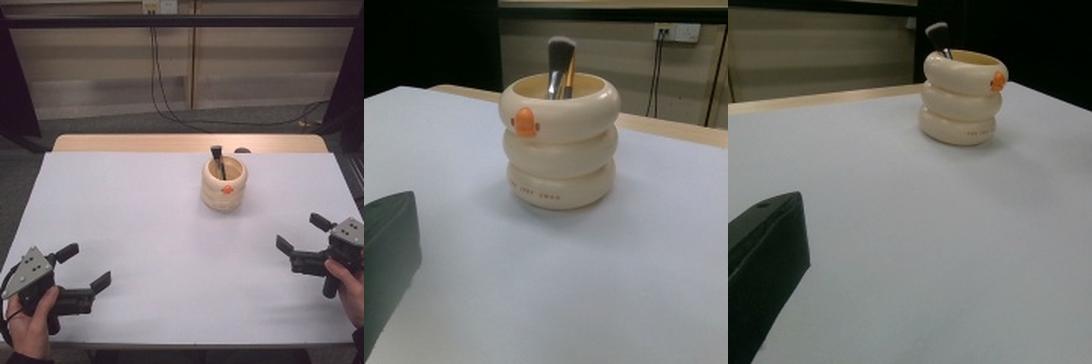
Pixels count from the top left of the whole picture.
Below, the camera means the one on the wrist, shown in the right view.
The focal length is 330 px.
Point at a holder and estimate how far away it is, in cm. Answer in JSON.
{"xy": [960, 99], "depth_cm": 37.2}
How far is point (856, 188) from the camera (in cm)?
30.0
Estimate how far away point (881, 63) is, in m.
1.769
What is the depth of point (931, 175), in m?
0.339
